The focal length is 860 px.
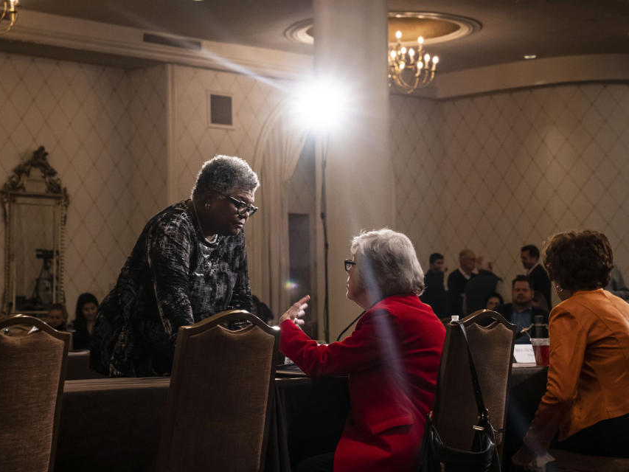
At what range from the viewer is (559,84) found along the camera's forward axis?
399 inches

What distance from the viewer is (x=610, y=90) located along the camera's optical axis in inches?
396

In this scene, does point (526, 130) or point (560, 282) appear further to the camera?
point (526, 130)

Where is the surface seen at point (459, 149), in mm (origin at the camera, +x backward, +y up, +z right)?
(-10743, 1086, 1821)

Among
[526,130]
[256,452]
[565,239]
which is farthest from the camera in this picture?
[526,130]

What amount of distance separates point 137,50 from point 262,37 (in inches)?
50.8

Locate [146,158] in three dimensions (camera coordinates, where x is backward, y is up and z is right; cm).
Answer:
(-861, 78, -169)

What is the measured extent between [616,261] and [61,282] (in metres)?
6.01

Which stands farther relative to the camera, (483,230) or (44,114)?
(483,230)

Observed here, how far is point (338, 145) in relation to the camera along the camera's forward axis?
5.91m

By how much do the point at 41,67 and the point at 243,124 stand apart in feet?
6.83

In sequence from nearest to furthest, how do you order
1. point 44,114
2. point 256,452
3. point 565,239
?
point 256,452 < point 565,239 < point 44,114

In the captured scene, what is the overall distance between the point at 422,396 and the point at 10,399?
1.19 meters

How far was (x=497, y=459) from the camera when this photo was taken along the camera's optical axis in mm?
2491

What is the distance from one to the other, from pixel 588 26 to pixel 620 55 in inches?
54.3

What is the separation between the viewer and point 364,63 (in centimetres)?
579

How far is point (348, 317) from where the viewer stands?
235 inches

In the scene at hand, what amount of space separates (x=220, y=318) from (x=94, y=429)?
521 millimetres

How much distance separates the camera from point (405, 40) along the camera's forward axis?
29.3 ft

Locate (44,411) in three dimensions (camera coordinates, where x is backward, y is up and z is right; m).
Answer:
(-2.23, -0.46, -0.70)

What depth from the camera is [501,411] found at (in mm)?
3040

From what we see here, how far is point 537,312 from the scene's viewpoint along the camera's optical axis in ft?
22.8

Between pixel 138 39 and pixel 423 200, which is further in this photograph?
pixel 423 200
